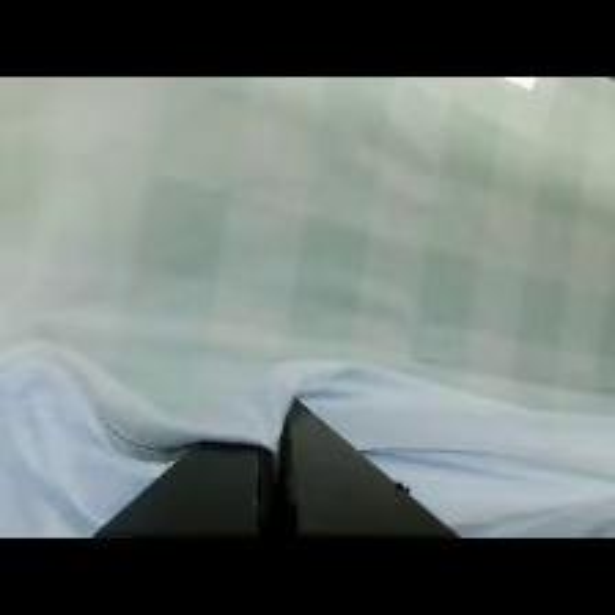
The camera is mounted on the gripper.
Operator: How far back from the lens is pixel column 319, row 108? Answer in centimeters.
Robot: 32 centimeters
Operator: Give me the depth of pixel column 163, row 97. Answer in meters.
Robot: 0.28 meters
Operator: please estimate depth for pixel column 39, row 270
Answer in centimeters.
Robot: 26 centimeters
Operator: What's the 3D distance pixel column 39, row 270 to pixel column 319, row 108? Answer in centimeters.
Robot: 15 centimeters
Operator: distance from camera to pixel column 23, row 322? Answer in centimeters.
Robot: 26 centimeters
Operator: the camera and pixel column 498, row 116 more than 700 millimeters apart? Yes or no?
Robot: No
